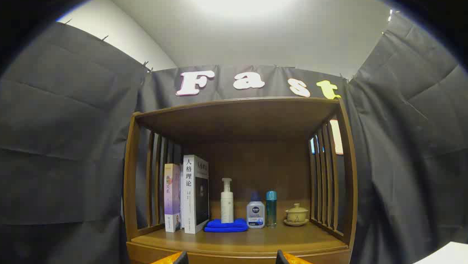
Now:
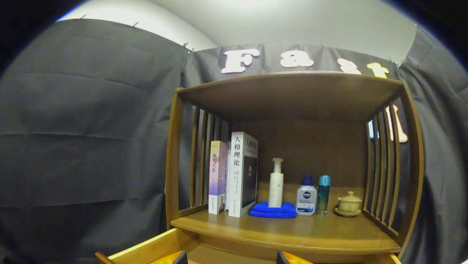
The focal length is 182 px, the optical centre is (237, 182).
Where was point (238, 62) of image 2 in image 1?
[193, 84]
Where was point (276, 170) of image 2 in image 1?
[226, 189]
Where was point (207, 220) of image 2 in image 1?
[165, 238]
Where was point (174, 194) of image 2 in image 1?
[132, 214]
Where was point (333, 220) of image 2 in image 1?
[283, 230]
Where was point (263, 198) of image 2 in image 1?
[215, 216]
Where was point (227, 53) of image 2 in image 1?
[184, 74]
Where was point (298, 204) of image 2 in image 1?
[248, 218]
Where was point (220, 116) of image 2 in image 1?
[173, 140]
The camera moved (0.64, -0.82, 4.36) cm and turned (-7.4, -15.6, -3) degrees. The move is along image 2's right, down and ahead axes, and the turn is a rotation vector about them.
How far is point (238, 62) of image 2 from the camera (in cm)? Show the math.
Match in image 1: (193, 84)
Lens distortion: too large to triangulate
Estimated depth ≈ 111.8 cm
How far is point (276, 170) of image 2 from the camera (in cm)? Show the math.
Match in image 1: (226, 189)
Lens distortion: small
Corrected for the turn = (226, 189) rotated by (7.4, 15.6, 3) degrees = (277, 166)
Disparity in y = 166 − 170 = -4 px, too small to triangulate
Estimated depth ≈ 57.2 cm
